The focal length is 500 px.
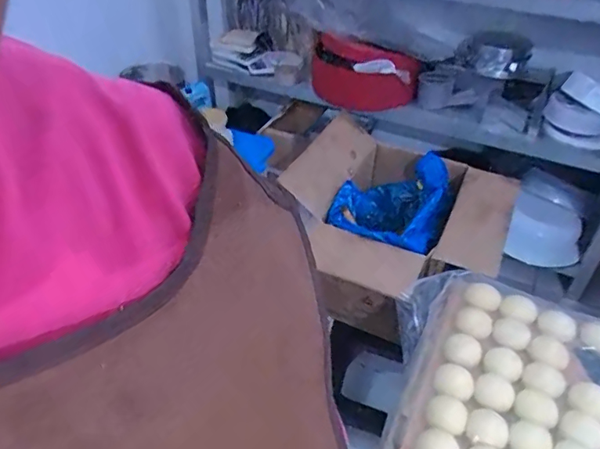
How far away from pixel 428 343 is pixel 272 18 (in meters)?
1.62

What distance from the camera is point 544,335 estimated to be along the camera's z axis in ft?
2.41

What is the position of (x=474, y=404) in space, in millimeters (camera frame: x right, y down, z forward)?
(224, 233, 641)

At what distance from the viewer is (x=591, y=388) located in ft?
2.12

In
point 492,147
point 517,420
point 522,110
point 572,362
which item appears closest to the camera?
point 517,420

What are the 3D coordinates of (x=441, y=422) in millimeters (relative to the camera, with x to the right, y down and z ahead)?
(175, 245, 615)

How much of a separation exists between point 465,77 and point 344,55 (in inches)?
18.72

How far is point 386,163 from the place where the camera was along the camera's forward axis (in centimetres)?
122.0

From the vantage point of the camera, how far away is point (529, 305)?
0.75m

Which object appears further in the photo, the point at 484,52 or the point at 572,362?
the point at 484,52

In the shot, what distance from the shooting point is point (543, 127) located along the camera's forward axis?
1.72 meters

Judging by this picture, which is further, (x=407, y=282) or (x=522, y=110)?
(x=522, y=110)

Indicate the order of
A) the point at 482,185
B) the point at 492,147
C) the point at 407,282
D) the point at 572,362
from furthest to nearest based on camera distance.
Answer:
the point at 492,147 → the point at 482,185 → the point at 407,282 → the point at 572,362

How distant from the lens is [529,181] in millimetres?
1806

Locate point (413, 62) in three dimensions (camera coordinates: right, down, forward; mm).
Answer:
(386, -552, 1697)

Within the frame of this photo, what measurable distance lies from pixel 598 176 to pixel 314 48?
1.07 m

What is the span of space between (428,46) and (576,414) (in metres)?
1.43

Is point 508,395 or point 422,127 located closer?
point 508,395

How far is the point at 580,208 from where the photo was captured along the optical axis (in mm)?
1762

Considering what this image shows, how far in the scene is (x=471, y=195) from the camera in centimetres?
110.8

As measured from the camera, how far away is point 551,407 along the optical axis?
63.2 centimetres

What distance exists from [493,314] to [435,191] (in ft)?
1.20

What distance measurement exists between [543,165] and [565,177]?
83 millimetres
